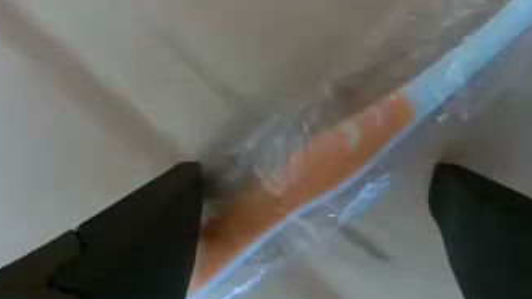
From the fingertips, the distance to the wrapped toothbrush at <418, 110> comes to 2.4 cm.
